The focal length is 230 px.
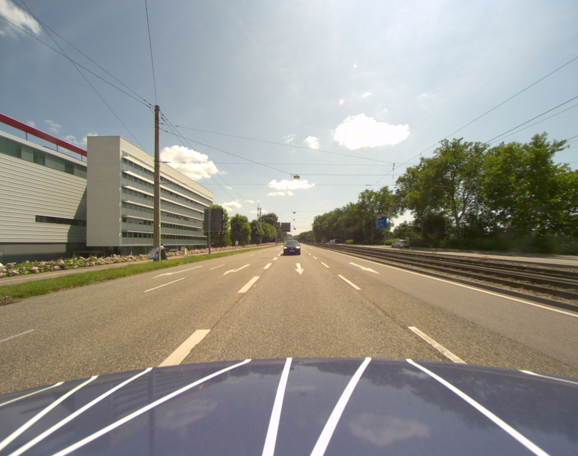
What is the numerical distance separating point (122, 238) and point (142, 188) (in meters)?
14.6

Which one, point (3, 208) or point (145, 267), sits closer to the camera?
point (145, 267)

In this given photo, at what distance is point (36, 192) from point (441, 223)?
8263 centimetres

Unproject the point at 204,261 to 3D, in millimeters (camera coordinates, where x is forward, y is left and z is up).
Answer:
(20093, 7311, -2971)

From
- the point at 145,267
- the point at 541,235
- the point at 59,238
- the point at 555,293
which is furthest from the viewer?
the point at 59,238

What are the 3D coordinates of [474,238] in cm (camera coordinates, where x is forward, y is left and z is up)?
(3304, -2637, -158)

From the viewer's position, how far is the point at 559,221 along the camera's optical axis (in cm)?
2418

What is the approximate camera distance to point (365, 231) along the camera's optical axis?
71.7 metres

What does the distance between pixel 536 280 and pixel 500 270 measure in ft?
9.01

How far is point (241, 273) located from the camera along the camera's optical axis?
39.8ft

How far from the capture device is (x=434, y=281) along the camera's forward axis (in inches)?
346

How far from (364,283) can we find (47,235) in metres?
72.4

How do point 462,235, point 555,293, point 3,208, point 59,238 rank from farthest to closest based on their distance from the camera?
point 59,238 > point 3,208 > point 462,235 > point 555,293

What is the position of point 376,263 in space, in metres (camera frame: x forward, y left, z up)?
(15.33, -5.81, -2.36)

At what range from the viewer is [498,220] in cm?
3303

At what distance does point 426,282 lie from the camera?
856 centimetres

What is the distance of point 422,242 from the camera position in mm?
43326

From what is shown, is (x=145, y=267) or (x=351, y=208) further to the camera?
(x=351, y=208)

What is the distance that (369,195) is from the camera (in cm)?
6952

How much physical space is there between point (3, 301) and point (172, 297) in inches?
186

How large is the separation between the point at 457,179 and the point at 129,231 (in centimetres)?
6618

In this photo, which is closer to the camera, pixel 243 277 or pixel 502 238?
pixel 243 277

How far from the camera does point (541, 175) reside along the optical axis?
905 inches
